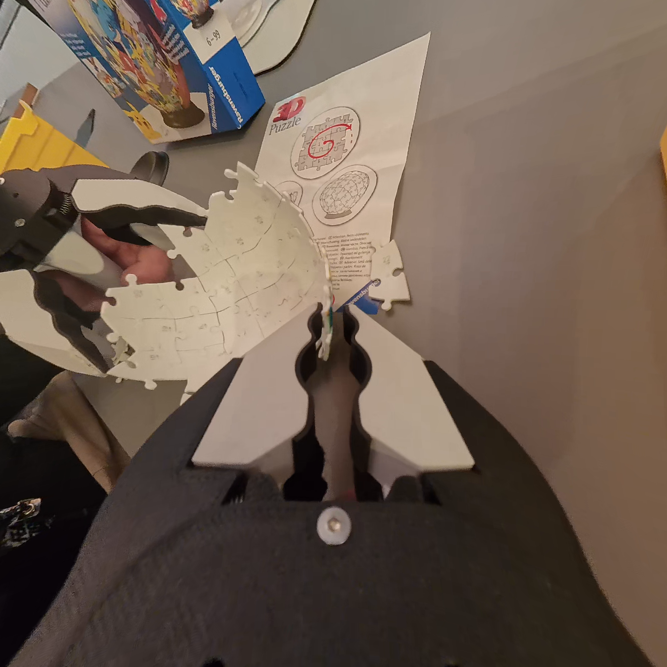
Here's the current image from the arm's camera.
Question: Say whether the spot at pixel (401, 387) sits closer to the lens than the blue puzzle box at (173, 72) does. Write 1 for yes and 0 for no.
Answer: 1

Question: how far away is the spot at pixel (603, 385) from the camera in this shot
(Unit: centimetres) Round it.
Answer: Depth: 11 centimetres.

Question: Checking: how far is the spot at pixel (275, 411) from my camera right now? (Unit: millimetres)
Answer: The spot at pixel (275, 411) sits about 76 millimetres away.

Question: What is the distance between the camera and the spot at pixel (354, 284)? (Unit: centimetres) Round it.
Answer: 18 centimetres.

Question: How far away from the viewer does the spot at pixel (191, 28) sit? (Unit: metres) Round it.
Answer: Looks like 0.22 metres.

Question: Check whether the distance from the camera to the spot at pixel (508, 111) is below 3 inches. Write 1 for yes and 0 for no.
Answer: 0

